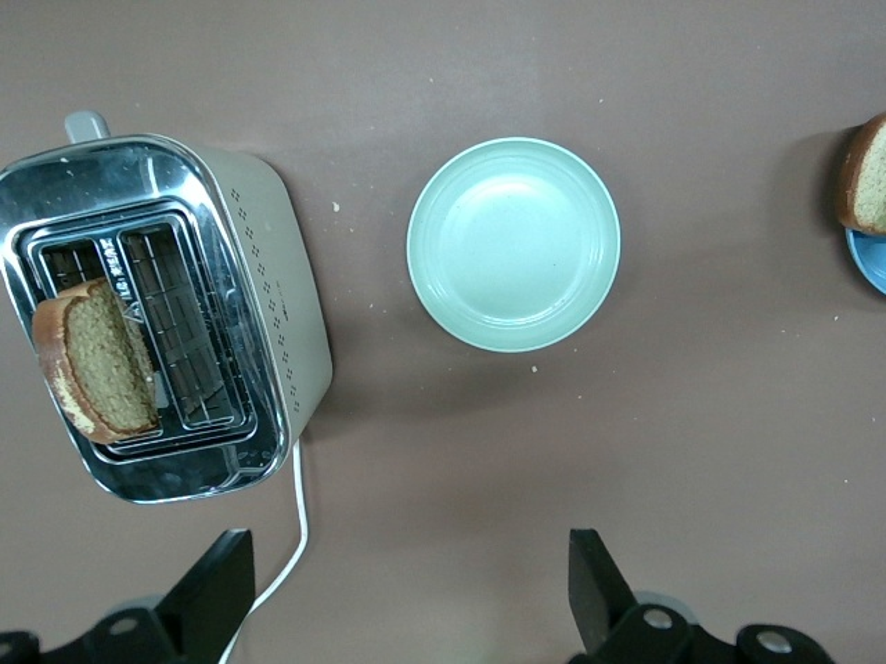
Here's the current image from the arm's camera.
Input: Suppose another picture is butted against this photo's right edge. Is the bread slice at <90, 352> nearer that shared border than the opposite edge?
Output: no
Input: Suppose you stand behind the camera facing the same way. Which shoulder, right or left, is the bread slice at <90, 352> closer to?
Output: left
